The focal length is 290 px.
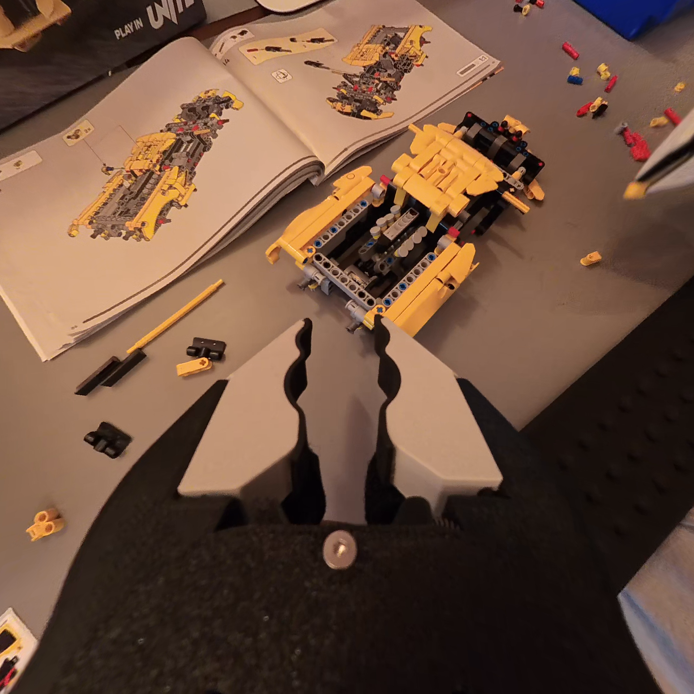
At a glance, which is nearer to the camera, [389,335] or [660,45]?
[389,335]

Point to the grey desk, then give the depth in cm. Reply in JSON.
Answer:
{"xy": [526, 338], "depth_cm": 23.9}

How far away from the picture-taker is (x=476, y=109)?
30.8 cm

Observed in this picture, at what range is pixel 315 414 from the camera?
0.703 feet

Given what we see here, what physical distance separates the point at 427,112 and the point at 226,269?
262 millimetres

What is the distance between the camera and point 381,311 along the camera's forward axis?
19.3 cm

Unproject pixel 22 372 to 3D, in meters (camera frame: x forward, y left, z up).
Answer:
(0.212, 0.235, -0.018)

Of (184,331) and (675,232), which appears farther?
(675,232)

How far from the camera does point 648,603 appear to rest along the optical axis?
178mm

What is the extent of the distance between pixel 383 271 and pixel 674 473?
0.24m

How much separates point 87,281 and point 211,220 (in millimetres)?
108

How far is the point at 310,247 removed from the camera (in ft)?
0.66

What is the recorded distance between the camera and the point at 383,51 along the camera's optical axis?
0.32 m

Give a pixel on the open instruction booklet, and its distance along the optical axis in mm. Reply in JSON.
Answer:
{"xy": [180, 169], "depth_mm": 254}

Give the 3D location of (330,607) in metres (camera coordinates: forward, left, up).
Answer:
(0.043, 0.002, -0.039)

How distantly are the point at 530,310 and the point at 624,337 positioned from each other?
0.08 meters

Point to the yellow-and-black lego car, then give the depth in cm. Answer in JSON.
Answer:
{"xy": [405, 225], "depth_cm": 20.8}

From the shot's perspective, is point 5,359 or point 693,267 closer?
point 5,359

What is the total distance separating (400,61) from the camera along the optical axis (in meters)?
0.32

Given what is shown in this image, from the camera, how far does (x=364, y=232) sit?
24.3cm
